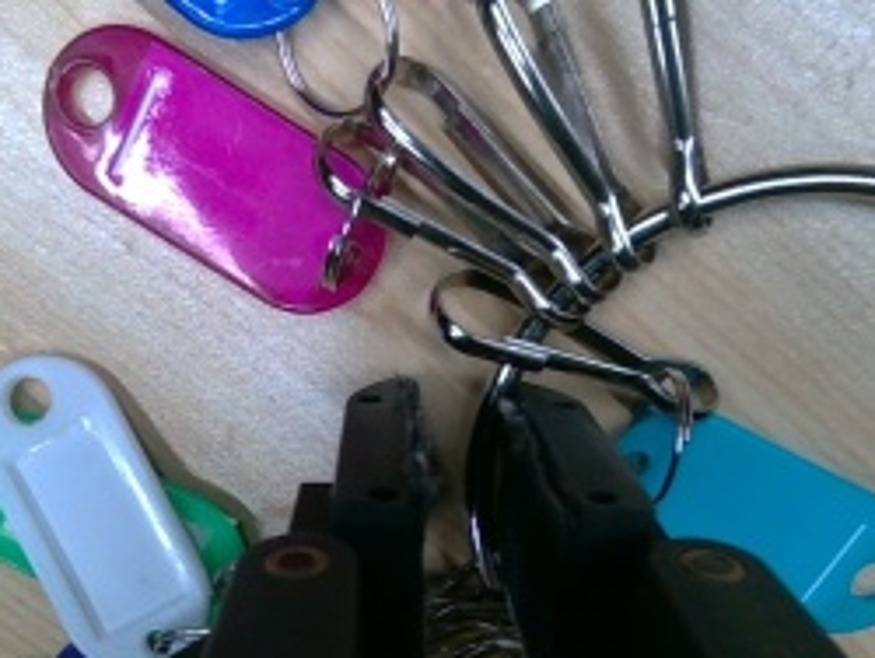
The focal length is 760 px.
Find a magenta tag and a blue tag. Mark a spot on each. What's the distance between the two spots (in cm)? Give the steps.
Magenta tag: at (183, 152), depth: about 9.8 cm
Blue tag: at (757, 498), depth: about 10.3 cm
Offset across the image: about 8.9 cm
Depth offset = 10.3 - 9.8 = 0.5 cm
Distance = sqrt(offset across the image^2 + depth offset^2) = sqrt(8.9^2 + 0.5^2) = 8.9 cm
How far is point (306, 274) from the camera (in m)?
0.102
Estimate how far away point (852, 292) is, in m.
0.098
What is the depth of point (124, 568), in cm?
11.6
